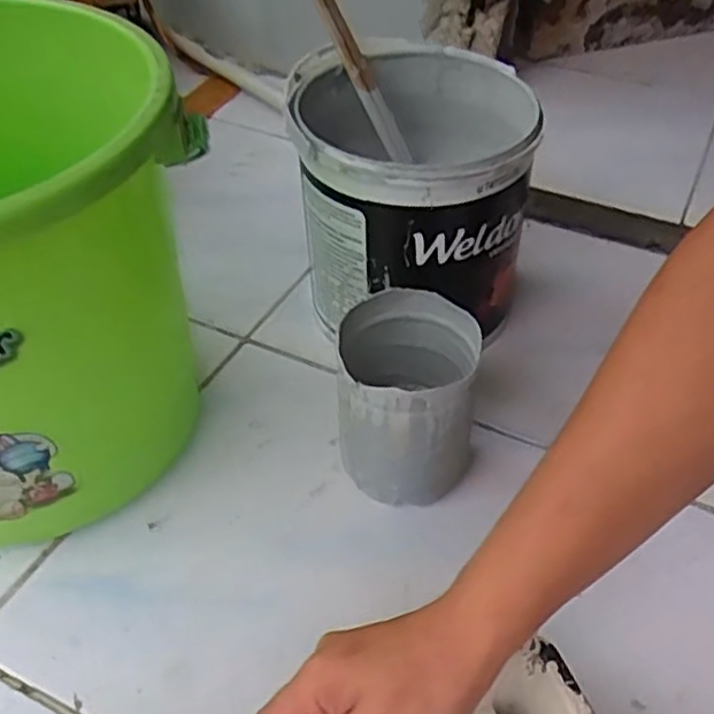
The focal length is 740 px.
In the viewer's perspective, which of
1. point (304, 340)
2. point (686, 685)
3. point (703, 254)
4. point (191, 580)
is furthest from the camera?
point (304, 340)

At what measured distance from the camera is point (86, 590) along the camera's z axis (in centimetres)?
47.2

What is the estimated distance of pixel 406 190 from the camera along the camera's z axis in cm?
48.9

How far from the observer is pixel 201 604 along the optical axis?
1.508 ft

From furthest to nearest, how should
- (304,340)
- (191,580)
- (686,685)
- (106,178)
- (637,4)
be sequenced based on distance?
(637,4) > (304,340) > (191,580) > (686,685) > (106,178)

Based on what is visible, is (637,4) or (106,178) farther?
(637,4)

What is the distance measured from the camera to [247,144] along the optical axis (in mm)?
865

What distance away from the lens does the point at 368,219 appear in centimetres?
51.7

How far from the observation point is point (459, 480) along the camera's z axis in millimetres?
512

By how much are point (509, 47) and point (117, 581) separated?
0.834 meters

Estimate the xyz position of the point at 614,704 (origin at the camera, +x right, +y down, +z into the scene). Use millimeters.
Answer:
(147, 198, 407)

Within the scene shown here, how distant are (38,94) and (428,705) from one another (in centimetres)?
49.6

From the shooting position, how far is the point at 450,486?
50.9cm

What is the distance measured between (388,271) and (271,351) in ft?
0.466

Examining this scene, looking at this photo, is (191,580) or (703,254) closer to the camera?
(703,254)

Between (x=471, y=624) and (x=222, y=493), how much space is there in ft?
0.822

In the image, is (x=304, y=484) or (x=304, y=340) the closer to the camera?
(x=304, y=484)

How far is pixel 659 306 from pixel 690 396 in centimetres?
4.1

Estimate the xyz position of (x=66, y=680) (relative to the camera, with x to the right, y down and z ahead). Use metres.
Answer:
(-0.166, 0.186, 0.432)

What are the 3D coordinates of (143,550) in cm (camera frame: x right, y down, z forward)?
(-13.9, 12.6, 49.0)

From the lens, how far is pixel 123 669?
1.424 feet

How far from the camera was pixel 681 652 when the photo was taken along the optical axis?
1.400 ft

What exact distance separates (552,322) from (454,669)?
0.395m
